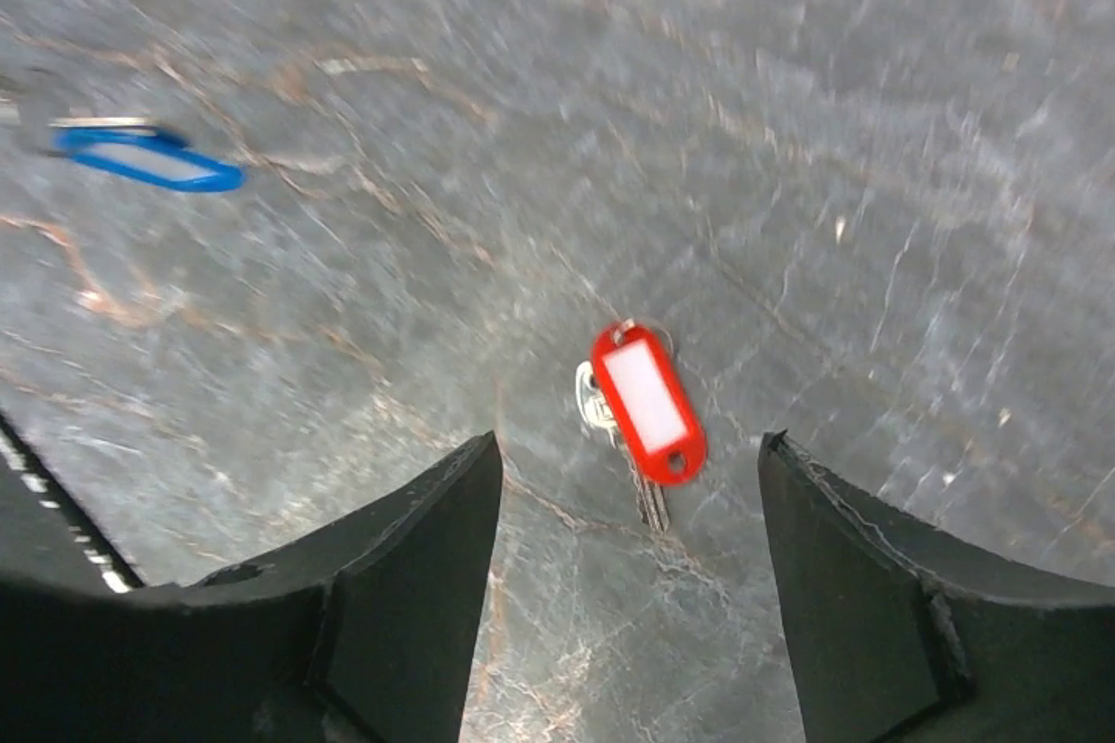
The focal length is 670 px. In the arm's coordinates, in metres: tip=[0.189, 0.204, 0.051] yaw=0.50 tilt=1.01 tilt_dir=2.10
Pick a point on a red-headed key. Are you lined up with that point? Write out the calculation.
Red-headed key: pixel (632, 364)
Where the gripper would land if it went straight down: (637, 451)
Error right in the image: about -0.001 m
Error up in the image: about 0.025 m
Image right, in the arm's axes = (cos(yaw), sin(yaw)) = (cos(0.50), sin(0.50)) = (0.878, 0.479)
Image up, in the arm's axes = (-sin(yaw), cos(yaw)) = (-0.479, 0.878)
Move = error right * image right + error up * image up = -0.001 * (0.878, 0.479) + 0.025 * (-0.479, 0.878) = (-0.013, 0.021) m
Target = tip + move = (0.189, 0.204) + (-0.013, 0.021) = (0.176, 0.225) m
Distance to move = sqrt((-0.013)^2 + 0.021^2) = 0.025 m
Lined up (within 0.02 m)? 0.025 >= 0.02, so no
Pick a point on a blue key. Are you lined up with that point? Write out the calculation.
Blue key: pixel (154, 158)
Where the gripper would land if it went straight down: (637, 451)
Error right in the image: about -0.156 m
Error up in the image: about 0.093 m
Image right, in the arm's axes = (cos(yaw), sin(yaw)) = (cos(0.50), sin(0.50)) = (0.878, 0.479)
Image up, in the arm's axes = (-sin(yaw), cos(yaw)) = (-0.479, 0.878)
Move = error right * image right + error up * image up = -0.156 * (0.878, 0.479) + 0.093 * (-0.479, 0.878) = (-0.182, 0.007) m
Target = tip + move = (0.189, 0.204) + (-0.182, 0.007) = (0.007, 0.211) m
Distance to move = sqrt((-0.182)^2 + 0.007^2) = 0.182 m
Lined up (within 0.02 m)? 0.182 >= 0.02, so no
